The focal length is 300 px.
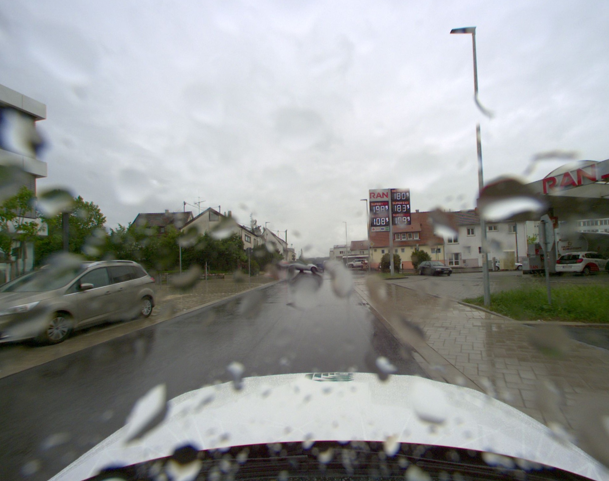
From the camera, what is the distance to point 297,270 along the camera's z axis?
3168 centimetres

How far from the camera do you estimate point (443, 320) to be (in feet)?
22.7

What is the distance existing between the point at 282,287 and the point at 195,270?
1356cm

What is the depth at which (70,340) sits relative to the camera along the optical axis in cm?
643

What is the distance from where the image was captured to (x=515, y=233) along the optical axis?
43.2 metres

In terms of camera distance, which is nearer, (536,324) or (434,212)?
(536,324)

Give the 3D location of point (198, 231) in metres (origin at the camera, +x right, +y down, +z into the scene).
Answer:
(-15.08, -1.18, 44.23)

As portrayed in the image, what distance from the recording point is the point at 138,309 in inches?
342

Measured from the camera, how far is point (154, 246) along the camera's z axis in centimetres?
4035

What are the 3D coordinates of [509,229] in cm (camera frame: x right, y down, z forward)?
(3128, -169, 4333)

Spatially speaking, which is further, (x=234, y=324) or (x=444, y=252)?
(x=444, y=252)

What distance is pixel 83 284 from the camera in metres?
6.86

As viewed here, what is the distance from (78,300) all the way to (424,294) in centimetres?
1113

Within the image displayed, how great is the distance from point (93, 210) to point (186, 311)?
55.7 meters

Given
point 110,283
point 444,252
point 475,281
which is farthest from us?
point 444,252

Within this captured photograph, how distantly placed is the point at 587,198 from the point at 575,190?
71.2 inches

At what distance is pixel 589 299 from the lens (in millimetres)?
6512

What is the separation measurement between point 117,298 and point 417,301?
9.12m

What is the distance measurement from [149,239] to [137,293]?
117 feet

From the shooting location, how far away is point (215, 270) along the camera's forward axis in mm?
38115

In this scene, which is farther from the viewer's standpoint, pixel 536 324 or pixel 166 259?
pixel 166 259

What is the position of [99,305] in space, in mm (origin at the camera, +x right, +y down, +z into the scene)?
(-4821, 1528, 7298)

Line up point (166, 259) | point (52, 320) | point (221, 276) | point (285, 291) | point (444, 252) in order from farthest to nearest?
point (444, 252), point (166, 259), point (221, 276), point (285, 291), point (52, 320)
